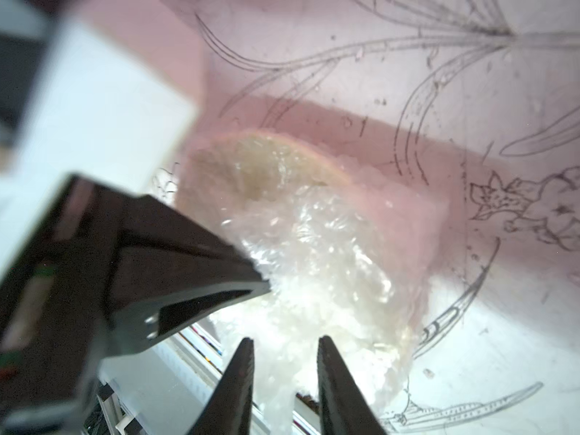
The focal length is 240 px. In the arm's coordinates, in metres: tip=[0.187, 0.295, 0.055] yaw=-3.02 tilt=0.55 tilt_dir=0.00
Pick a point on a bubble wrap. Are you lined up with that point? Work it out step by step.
Bubble wrap: pixel (342, 248)
Where the gripper would land: (321, 300)
Error right in the picture ≈ 0.007 m
Error up in the picture ≈ 0.026 m
Picture right, in the arm's axes = (cos(yaw), sin(yaw)) = (cos(-3.02), sin(-3.02)) = (-0.993, -0.121)
Picture up, in the arm's axes = (-sin(yaw), cos(yaw)) = (0.121, -0.993)
Move = error right * picture right + error up * picture up = 0.007 * (-0.993, -0.121) + 0.026 * (0.121, -0.993) = (-0.004, -0.027) m
Goal = tip + move = (0.187, 0.295) + (-0.004, -0.027) = (0.183, 0.268) m
Length of the move = sqrt((-0.004)^2 + (-0.027)^2) = 0.027 m
Lined up (within 0.02 m)? 0.027 >= 0.02, so no
